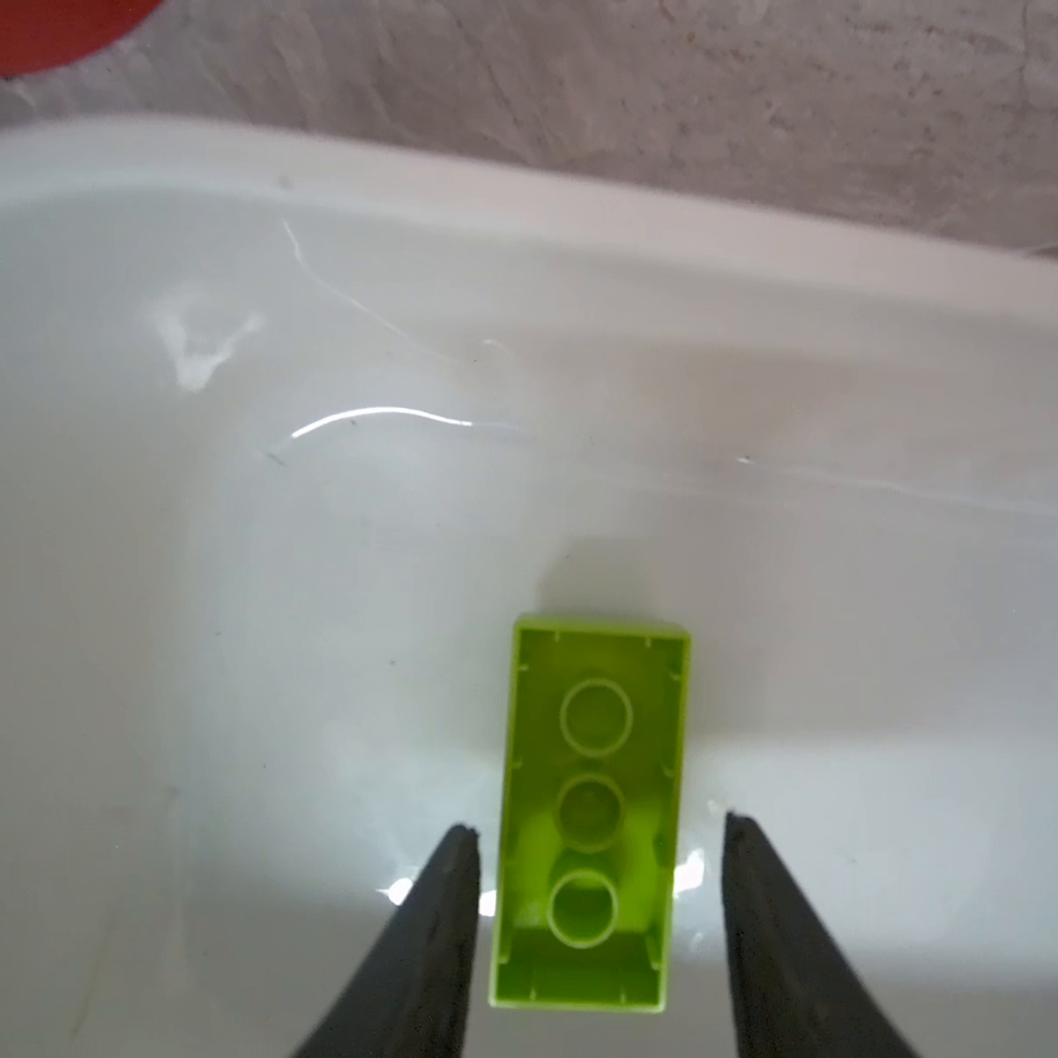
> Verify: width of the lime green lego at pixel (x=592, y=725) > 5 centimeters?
nope
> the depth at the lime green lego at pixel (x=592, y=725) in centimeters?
10.4 centimeters
